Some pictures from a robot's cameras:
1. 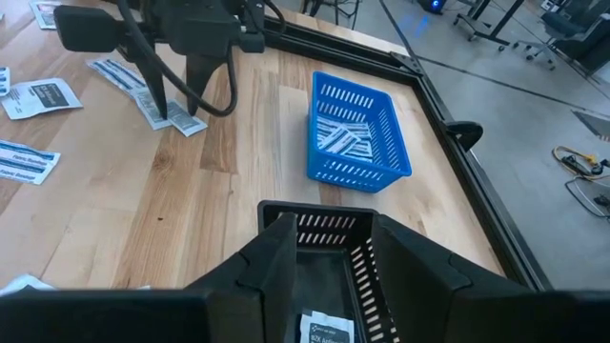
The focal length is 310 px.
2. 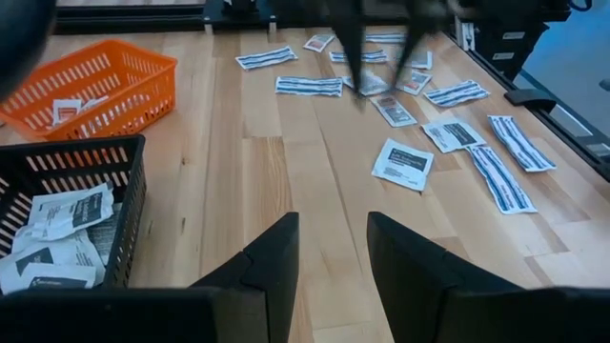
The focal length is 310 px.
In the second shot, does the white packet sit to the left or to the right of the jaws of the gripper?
Right
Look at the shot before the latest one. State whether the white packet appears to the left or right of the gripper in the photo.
Left
